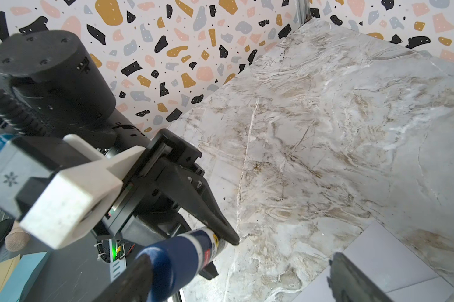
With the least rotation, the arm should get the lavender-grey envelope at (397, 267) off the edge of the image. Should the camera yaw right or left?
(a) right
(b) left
b
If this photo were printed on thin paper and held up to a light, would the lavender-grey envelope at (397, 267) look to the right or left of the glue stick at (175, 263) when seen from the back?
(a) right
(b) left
b
